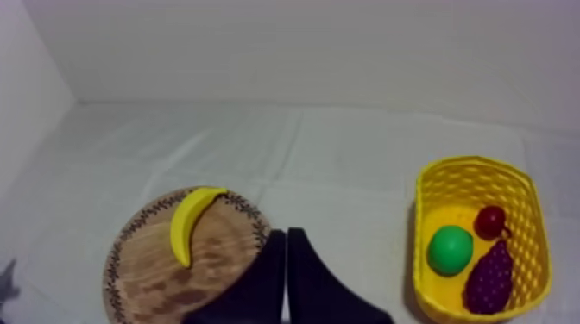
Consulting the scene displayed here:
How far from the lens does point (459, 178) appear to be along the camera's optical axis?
17.27 inches

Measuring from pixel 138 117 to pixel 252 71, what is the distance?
0.33 meters

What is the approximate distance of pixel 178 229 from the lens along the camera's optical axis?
491 mm

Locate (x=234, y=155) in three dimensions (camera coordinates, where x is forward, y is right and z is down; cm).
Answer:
(62.2, -12.2, -1.5)

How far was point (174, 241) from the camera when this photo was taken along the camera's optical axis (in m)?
0.48

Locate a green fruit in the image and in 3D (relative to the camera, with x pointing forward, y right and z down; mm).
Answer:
[451,250], at (389, 195, 112)

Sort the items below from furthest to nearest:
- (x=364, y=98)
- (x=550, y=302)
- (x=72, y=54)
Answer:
(x=72, y=54) > (x=364, y=98) > (x=550, y=302)

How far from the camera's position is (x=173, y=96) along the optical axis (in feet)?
2.51

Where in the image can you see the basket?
(419, 250)

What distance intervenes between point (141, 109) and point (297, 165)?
46.4 cm

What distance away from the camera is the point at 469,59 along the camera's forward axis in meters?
0.52

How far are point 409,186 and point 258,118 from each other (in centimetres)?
33.1

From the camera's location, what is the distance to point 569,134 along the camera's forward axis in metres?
0.53

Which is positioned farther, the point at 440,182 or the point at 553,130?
the point at 553,130

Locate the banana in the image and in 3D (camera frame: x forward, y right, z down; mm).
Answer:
(192, 222), at (519, -174, 96)

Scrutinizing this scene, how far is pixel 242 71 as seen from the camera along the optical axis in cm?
66.7

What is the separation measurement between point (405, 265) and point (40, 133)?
1.00 meters

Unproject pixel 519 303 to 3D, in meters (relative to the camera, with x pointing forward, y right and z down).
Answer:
(0.334, 0.280, 0.180)

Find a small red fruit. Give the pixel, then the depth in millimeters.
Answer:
(492, 221), 415 millimeters

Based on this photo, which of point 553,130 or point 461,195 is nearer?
point 461,195

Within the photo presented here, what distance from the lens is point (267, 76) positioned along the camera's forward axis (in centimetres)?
66.3
